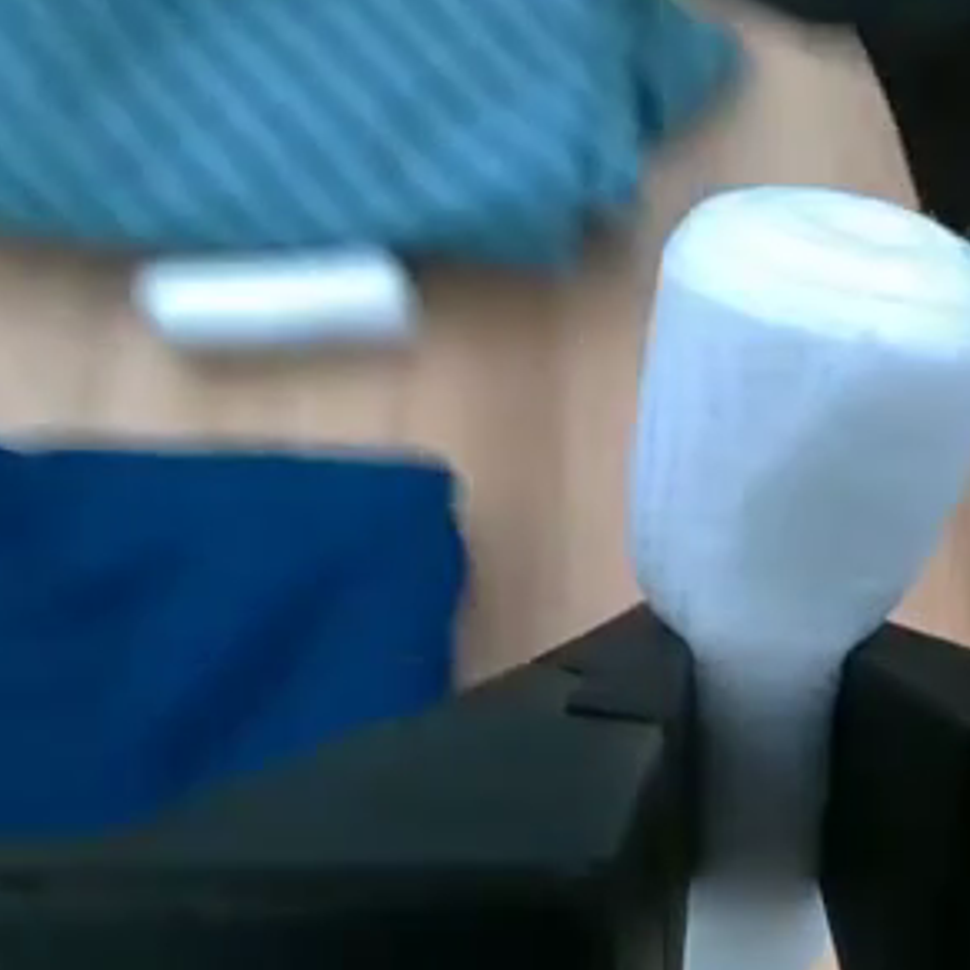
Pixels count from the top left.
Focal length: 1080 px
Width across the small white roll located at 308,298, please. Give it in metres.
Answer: I'd say 0.028 m.
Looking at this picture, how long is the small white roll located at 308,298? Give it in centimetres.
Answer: 8.1 cm end to end.
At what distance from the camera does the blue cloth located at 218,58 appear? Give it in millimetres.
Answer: Depth: 324 mm.
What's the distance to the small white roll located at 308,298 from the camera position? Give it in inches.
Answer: Roughly 12.6 in from the viewpoint.
